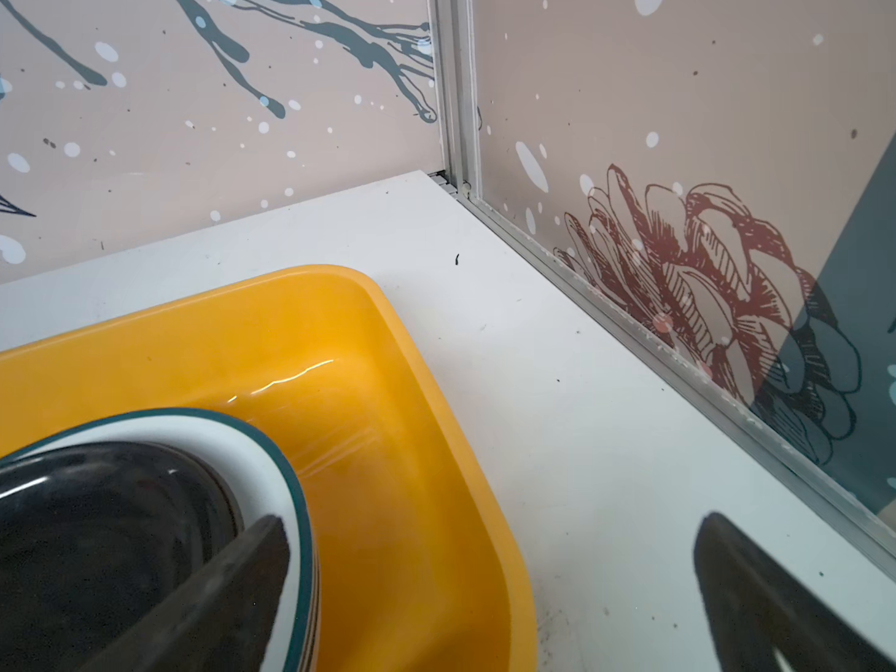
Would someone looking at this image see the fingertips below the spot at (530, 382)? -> yes
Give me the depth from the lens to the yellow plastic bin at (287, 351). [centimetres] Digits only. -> 26.8
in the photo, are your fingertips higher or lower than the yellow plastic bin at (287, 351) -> lower
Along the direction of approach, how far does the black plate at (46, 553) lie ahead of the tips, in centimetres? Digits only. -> 3.6
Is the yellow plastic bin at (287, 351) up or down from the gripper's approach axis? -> down
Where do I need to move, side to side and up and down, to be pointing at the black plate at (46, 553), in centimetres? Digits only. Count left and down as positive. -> 17.0, 6.2
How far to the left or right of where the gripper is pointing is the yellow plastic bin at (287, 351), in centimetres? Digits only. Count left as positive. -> 13.4
